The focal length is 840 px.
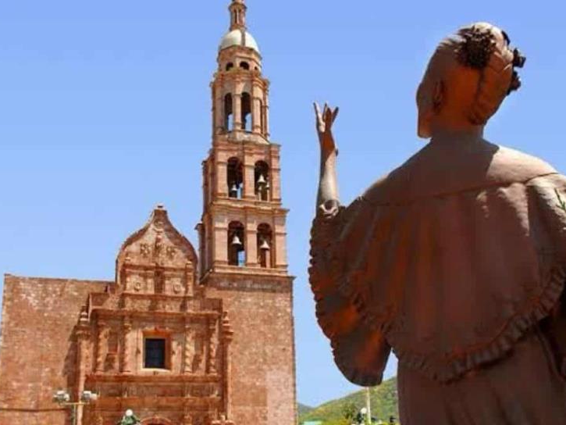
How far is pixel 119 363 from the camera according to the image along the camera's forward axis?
2535 cm

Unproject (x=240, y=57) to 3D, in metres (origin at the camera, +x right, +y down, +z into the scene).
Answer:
(-1.50, -5.52, 29.98)

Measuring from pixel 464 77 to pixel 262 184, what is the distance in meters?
26.3

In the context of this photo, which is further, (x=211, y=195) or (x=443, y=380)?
(x=211, y=195)

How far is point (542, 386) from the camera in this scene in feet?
8.64

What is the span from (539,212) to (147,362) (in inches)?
959

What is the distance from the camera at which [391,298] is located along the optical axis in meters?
2.95

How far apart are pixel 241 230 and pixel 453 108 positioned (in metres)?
25.1

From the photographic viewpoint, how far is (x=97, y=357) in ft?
82.6

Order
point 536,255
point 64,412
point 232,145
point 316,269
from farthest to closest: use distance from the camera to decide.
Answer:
point 232,145 → point 64,412 → point 316,269 → point 536,255

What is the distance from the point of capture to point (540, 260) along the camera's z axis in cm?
268

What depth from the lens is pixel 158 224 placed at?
27.5m

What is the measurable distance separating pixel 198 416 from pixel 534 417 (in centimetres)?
2399

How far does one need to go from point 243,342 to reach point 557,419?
24.8 metres

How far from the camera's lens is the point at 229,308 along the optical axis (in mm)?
27239

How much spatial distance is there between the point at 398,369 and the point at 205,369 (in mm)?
23928

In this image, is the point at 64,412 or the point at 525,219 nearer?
the point at 525,219

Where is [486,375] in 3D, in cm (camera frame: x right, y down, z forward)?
(64, 51, 268)

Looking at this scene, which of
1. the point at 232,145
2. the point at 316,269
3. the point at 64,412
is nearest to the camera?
the point at 316,269

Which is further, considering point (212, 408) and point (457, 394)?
point (212, 408)

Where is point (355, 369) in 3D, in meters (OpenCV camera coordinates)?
(0.27, 0.59, 3.16)

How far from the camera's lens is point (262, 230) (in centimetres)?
2831

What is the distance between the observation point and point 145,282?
26664mm
